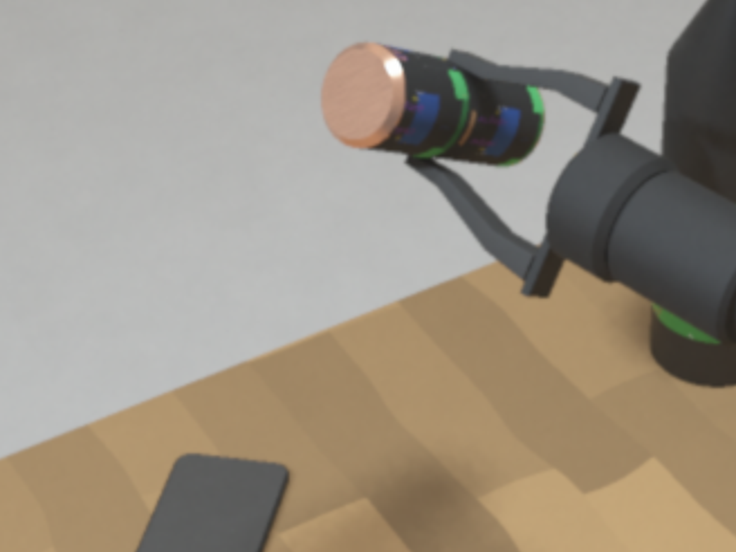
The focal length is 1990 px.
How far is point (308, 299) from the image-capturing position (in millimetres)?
2948

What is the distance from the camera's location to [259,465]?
1.29 meters

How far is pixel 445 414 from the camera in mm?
1332

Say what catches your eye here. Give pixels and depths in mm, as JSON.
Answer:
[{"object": "bottle", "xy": [732, 135], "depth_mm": 1212}, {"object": "can", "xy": [427, 108], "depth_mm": 994}]

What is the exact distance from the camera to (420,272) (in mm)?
2987

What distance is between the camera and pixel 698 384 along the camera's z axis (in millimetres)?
1342
